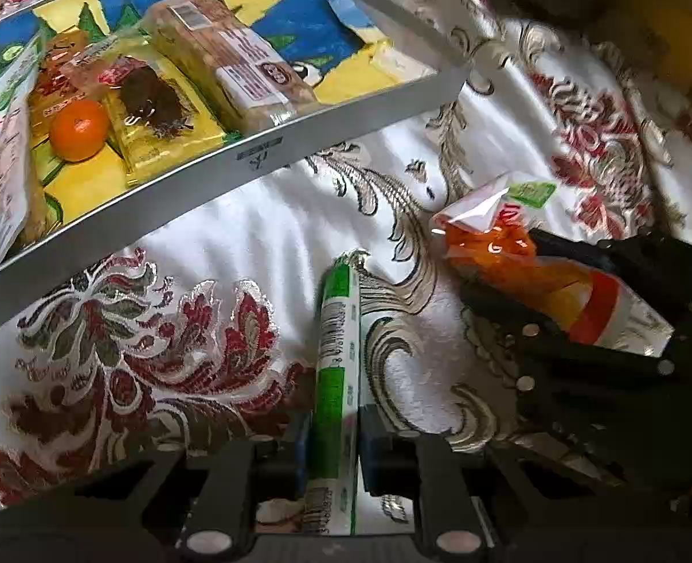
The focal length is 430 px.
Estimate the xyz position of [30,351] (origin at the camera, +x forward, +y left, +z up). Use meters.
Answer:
(0.141, 0.133, -0.027)

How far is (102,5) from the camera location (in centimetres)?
24.7

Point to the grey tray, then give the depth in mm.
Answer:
[251,159], 183 mm

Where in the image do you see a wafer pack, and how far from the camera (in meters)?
[239,67], 0.192 meters

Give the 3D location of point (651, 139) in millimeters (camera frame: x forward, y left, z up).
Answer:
(277, -257, 125)

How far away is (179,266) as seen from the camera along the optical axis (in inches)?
7.16

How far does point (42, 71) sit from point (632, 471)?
36.9 centimetres

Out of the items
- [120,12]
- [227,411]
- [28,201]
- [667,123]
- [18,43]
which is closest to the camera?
[28,201]

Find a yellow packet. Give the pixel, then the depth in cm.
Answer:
[159, 119], 18.5 cm

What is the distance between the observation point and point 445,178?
251 millimetres

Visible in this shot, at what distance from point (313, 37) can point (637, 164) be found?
0.276 m

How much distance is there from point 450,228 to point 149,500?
179 millimetres

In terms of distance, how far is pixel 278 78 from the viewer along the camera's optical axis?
0.196 m

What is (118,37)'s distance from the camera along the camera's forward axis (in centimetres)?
20.7

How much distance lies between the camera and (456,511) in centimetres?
6.5

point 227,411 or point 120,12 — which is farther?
point 120,12

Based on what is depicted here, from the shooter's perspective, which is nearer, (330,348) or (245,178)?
(330,348)

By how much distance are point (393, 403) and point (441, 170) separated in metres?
0.148

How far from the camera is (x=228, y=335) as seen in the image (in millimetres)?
181

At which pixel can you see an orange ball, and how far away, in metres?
(78, 128), 0.170 metres

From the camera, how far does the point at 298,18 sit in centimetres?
29.0
